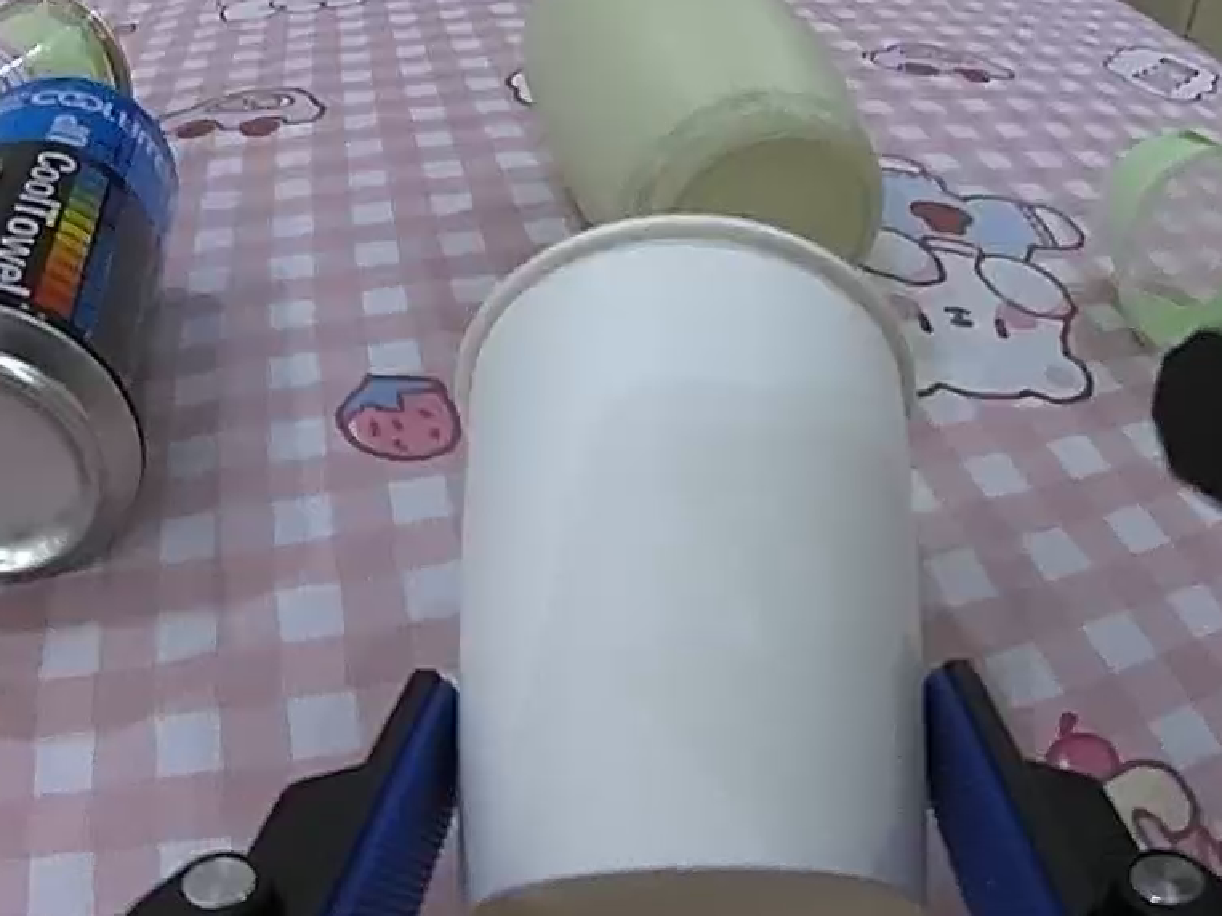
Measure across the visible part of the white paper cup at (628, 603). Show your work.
Real size ≈ 5.3 cm
Edges: (461, 606), (918, 599)
Size in the image = sqrt((918 - 461)^2 + (606 - 599)^2) = 457 px
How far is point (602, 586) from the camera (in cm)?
10.1
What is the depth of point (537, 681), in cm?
9.8
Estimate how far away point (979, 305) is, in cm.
25.9
